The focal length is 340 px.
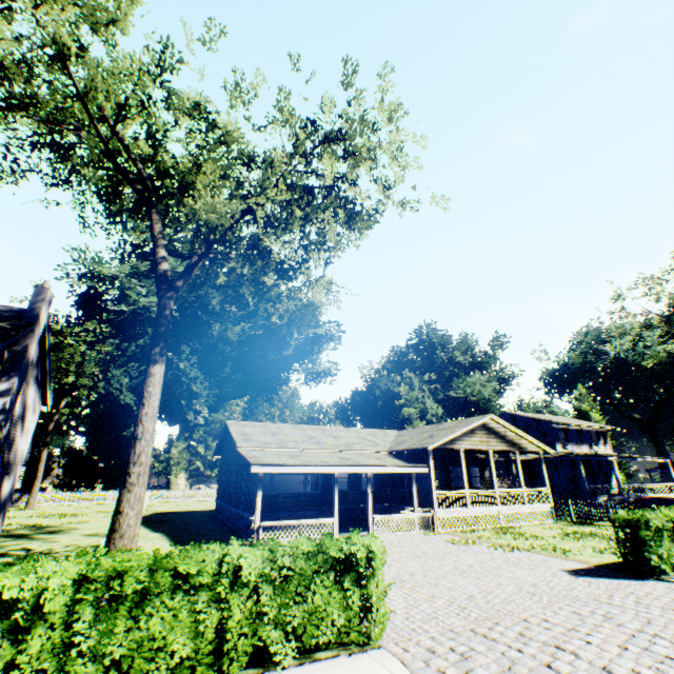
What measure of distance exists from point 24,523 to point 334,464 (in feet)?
70.6

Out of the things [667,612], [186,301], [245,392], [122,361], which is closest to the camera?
[667,612]

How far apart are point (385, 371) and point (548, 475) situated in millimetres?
38177

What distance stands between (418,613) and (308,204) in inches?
460

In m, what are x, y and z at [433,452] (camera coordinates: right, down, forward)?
(7.15, 8.55, 25.00)

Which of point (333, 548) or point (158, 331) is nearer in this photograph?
point (333, 548)

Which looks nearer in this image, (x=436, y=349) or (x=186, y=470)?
(x=186, y=470)

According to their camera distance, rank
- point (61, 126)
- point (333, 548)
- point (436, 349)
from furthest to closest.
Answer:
1. point (436, 349)
2. point (61, 126)
3. point (333, 548)

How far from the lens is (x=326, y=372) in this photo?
54.5 m

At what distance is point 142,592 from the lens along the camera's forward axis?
521 cm

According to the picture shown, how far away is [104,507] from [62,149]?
114 feet

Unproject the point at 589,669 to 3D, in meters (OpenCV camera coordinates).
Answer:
(4.14, 5.45, 5.53)

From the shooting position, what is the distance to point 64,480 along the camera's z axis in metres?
48.2

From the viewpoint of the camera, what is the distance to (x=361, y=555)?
647 centimetres

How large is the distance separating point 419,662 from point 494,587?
534 centimetres

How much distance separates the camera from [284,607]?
5.86 m

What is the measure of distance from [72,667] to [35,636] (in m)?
0.65

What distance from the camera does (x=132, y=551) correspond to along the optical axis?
5.50 m

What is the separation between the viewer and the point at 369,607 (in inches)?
279

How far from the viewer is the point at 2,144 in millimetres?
11734

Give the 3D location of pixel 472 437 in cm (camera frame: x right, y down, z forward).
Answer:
(886, 658, 2206)

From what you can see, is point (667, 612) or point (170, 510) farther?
point (170, 510)

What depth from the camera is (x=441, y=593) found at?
920 centimetres
